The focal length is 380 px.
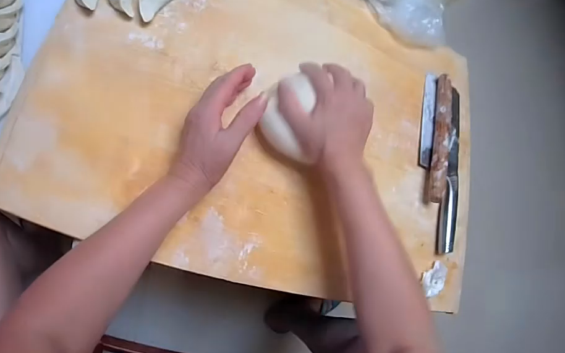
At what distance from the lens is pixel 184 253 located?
40.4 centimetres

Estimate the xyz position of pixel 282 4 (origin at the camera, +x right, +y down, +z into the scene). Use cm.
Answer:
(0.1, -25.8, 52.9)

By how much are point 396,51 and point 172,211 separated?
18.13 inches

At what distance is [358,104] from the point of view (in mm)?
444

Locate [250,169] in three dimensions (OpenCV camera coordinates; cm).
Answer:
(-3.9, -0.9, 45.7)

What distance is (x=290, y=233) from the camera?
45.9cm

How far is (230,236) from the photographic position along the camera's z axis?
16.93 inches

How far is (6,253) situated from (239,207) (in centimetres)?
29.6

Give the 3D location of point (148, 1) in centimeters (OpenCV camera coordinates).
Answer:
(-16.8, -21.7, 41.8)

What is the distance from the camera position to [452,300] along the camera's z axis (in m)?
0.550

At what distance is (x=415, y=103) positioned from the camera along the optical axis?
60.0 centimetres

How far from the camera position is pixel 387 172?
21.83 inches

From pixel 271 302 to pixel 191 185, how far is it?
0.616 m

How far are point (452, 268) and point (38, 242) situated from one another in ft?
2.140

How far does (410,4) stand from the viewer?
2.033 ft

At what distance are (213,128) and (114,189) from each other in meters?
0.133

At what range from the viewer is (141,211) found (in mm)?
343
